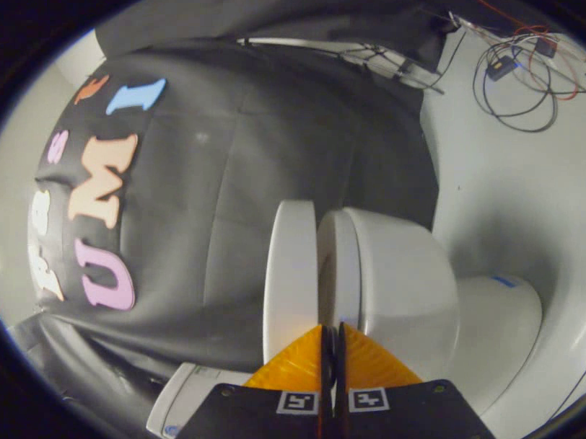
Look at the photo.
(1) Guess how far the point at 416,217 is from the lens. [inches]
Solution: It's 27.0 inches away.
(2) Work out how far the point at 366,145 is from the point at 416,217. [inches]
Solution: Best guess: 12.2 inches.
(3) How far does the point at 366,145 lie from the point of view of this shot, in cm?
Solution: 67.9 centimetres from the camera.
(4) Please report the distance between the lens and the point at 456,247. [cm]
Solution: 56.3 centimetres from the camera.
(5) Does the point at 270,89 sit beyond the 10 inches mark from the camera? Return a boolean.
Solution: true
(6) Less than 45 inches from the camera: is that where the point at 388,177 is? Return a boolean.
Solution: true
